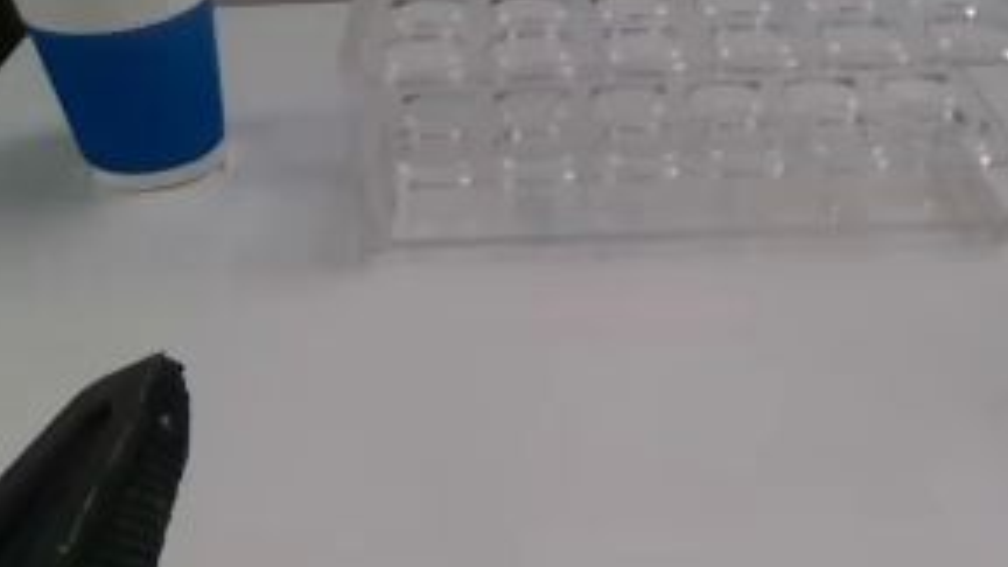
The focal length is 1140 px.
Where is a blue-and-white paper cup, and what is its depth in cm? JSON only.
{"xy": [117, 19], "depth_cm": 40.2}
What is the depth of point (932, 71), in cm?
37.3
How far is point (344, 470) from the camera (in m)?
0.328
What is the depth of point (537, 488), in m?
0.320
